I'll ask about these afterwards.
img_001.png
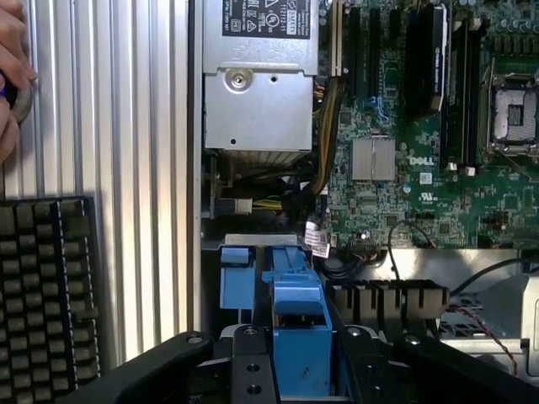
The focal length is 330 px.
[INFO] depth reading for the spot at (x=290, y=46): 19.0 centimetres
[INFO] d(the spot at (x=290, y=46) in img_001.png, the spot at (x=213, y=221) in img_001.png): 12.4 centimetres
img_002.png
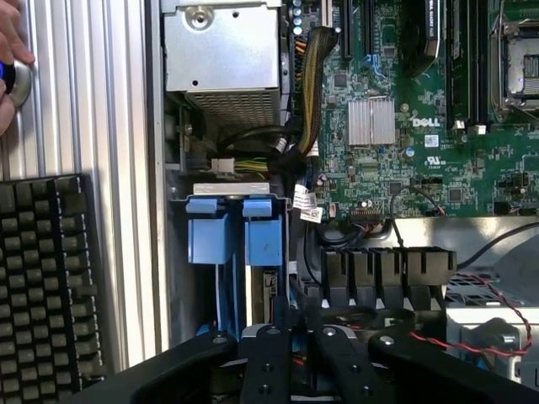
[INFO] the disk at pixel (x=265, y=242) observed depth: 19.3 centimetres
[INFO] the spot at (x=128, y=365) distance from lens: 37.1 centimetres
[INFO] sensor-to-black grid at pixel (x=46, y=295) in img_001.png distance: 32.3 centimetres
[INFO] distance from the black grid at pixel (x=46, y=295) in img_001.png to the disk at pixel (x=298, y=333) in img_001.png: 31.4 centimetres
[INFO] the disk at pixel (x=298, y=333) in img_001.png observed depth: 11.3 centimetres
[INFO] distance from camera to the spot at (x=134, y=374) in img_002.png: 8.2 centimetres
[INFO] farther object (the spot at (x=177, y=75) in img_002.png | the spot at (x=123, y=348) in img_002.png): the spot at (x=123, y=348) in img_002.png
